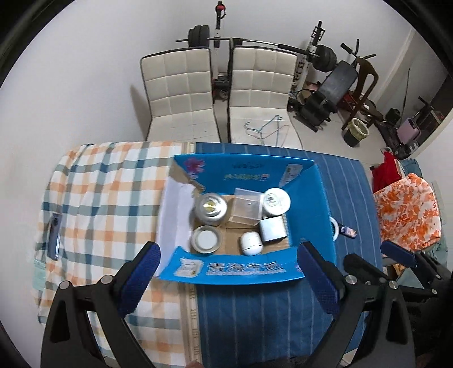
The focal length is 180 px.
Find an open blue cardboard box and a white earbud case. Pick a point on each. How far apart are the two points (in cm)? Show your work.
Open blue cardboard box: pixel (311, 198), depth ≈ 36.3 cm
White earbud case: pixel (250, 243), depth ≈ 37.3 cm
Offset in the image plane ≈ 17.1 cm
Depth offset = 37.3 - 36.3 = 1.0 cm
Straight-line distance = √(offset in the image plane² + depth offset²) = √(17.1² + 1.0²) = 17.1 cm
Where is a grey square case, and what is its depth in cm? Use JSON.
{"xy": [272, 230], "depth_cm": 37.5}
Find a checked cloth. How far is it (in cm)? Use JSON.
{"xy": [107, 192], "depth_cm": 41.8}
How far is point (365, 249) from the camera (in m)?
0.40
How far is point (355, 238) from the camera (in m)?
0.41
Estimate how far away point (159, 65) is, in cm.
70.5
